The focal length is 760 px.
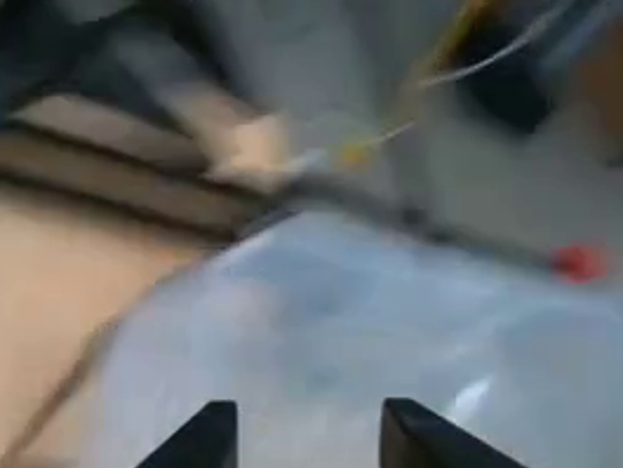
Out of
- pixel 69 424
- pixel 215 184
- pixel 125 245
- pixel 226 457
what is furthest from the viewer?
pixel 215 184

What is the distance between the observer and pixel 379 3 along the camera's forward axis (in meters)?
3.233

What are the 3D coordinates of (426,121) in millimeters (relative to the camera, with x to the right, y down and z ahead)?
(413, -407, 2910)

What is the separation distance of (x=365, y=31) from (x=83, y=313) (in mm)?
2663

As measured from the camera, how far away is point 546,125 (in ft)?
11.592

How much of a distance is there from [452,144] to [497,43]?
62.1 cm

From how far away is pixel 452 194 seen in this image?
2.703 meters

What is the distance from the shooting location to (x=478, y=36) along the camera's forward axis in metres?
3.312

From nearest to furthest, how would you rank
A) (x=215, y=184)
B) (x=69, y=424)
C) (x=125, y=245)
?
(x=69, y=424), (x=125, y=245), (x=215, y=184)

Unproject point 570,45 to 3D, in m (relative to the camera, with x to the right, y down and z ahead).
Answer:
(1.018, -0.741, 3.233)

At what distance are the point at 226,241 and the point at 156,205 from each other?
6.8 centimetres

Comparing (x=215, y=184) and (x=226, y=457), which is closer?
(x=226, y=457)

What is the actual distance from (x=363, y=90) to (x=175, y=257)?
2231mm

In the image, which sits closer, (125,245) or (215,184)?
(125,245)

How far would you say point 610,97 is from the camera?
3600 mm

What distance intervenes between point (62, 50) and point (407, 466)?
0.187 metres

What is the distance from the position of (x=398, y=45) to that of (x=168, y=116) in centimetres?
294.2

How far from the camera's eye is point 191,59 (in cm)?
27.4

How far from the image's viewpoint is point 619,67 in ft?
11.660

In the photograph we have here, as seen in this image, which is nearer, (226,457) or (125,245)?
(226,457)

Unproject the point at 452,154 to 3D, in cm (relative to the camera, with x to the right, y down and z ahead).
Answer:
(50.3, -28.3, 287.9)

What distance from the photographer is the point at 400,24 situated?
321.2 centimetres

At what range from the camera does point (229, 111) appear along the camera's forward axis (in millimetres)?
287
